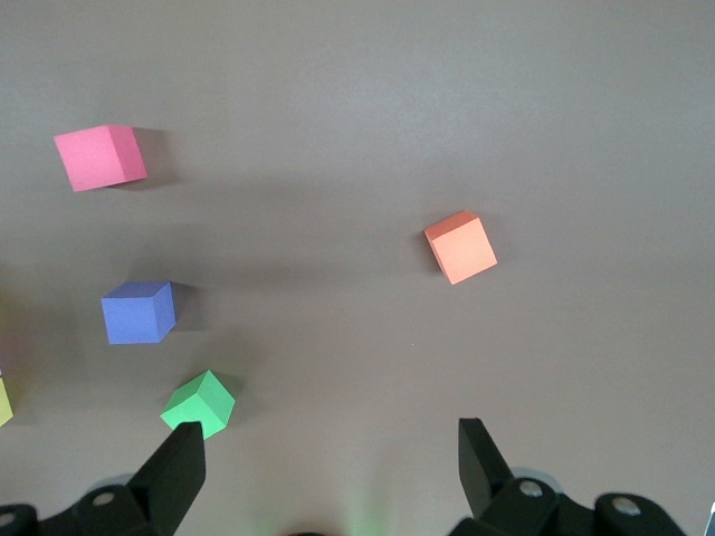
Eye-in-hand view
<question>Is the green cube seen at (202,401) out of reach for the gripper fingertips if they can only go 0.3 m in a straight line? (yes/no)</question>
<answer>Yes.</answer>
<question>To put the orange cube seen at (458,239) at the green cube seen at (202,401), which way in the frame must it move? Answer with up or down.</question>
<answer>Down.</answer>
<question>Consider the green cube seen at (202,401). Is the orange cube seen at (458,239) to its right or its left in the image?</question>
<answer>Right.</answer>
